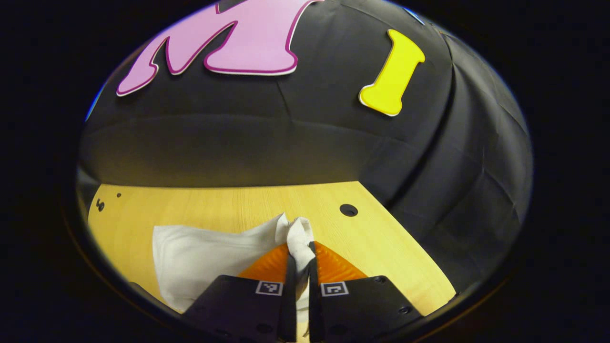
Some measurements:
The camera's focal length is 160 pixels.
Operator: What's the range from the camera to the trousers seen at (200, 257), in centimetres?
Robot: 15.5 cm
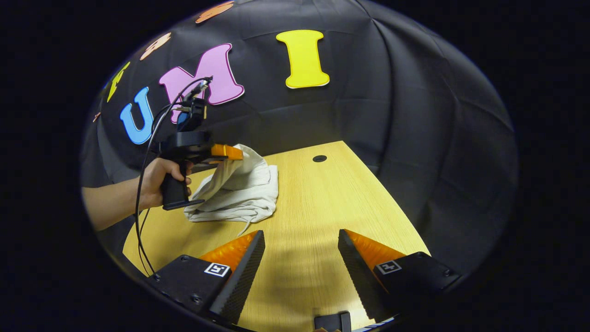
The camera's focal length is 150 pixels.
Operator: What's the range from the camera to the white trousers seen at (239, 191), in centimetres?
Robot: 43.4 cm
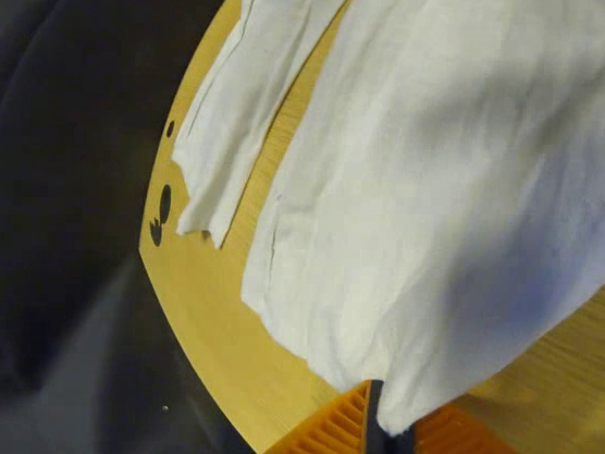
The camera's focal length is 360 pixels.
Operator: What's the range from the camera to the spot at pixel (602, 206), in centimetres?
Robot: 8.1 cm
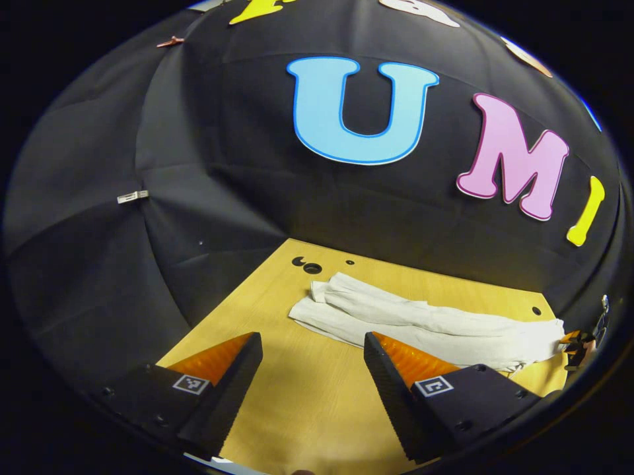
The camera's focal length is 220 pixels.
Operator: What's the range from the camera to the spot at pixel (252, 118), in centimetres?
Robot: 45.7 cm
